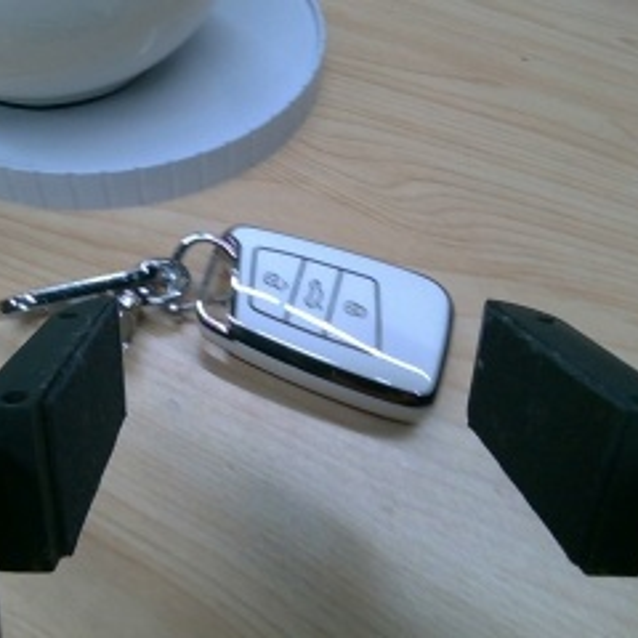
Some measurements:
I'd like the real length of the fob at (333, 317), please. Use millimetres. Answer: 64 millimetres
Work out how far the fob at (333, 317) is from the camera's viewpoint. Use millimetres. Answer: 146 millimetres
